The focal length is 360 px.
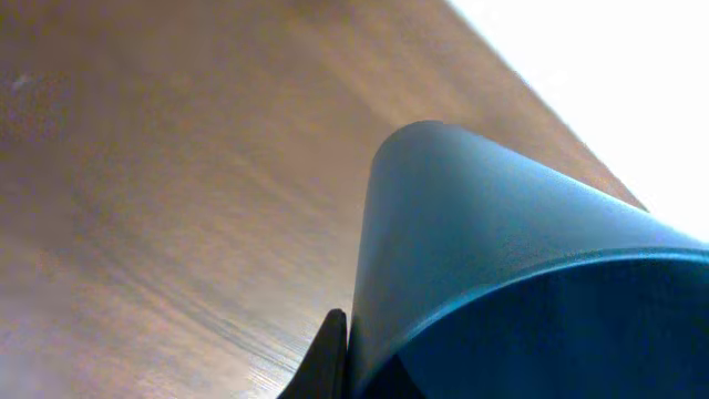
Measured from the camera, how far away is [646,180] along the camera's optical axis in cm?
45.6

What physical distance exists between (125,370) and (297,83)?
0.977 ft

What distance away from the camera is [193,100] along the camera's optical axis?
1.017 feet

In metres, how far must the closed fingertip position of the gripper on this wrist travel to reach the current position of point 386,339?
0.032

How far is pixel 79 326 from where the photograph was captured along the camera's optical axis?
11.76 inches

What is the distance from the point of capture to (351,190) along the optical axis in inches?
14.07

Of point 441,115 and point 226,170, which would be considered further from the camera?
point 441,115

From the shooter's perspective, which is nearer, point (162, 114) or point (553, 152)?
point (162, 114)

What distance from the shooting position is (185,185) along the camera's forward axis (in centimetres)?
31.4

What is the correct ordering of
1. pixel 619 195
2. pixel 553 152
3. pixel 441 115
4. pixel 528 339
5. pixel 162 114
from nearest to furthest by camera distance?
pixel 528 339, pixel 162 114, pixel 441 115, pixel 553 152, pixel 619 195

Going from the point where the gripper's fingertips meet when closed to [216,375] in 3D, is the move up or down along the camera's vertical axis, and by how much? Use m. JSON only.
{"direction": "down", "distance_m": 0.130}

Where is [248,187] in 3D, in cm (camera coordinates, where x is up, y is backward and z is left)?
(1.1, -32.9, 9.7)

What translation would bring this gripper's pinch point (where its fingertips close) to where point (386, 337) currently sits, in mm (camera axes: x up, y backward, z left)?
(9, 30, -7)

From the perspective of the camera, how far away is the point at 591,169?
17.57 inches

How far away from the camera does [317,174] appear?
346 millimetres

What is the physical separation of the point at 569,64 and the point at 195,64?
37.4 centimetres

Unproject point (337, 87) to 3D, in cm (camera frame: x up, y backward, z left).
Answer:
(10.9, -34.6, 1.7)

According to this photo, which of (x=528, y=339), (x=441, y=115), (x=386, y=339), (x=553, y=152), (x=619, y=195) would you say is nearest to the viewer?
(x=386, y=339)

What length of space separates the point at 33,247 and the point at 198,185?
0.134 m

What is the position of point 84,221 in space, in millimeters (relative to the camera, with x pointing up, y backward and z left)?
(-17, -294, 223)

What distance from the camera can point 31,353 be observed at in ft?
0.953

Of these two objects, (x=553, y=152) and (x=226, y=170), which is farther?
(x=553, y=152)

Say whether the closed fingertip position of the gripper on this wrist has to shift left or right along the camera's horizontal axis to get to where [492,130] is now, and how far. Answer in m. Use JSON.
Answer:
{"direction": "right", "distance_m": 0.154}

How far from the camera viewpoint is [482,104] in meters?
0.394

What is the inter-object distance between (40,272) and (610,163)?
615mm

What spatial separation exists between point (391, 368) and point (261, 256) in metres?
0.291

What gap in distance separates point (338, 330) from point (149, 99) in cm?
30.1
